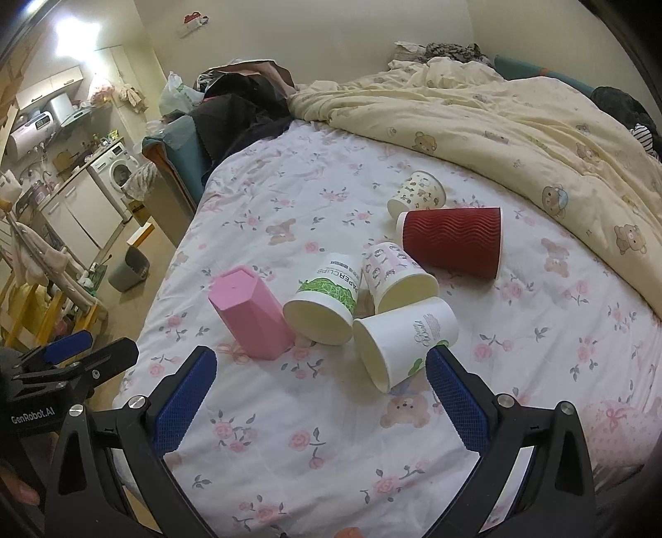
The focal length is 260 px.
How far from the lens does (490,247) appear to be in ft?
0.725

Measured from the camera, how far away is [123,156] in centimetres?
201.5

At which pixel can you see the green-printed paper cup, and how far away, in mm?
(327, 299), 230 mm

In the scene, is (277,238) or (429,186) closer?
(429,186)

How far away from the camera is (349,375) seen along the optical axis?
0.240 m

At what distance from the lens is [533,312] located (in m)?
0.212

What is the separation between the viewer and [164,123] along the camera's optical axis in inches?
28.95

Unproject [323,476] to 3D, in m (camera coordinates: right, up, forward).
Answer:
(0.002, -0.174, 0.171)

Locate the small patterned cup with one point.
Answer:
(418, 194)

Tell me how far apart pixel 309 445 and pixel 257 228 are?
0.350 meters

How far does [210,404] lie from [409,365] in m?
0.211

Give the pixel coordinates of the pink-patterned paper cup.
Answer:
[393,277]

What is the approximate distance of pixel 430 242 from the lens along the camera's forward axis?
0.878 ft

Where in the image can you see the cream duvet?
(517, 119)

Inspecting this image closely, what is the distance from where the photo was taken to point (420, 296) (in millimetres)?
229

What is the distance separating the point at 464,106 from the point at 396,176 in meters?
0.386

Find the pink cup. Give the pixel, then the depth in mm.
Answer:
(250, 319), 224 mm

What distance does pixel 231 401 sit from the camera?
0.785 ft

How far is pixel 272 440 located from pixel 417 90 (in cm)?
93.9

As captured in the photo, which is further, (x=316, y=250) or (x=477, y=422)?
(x=316, y=250)

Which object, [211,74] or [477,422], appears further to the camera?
[211,74]

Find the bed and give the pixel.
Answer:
(315, 447)

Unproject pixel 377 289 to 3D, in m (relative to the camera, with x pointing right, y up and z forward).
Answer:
(0.054, -0.013, 0.237)
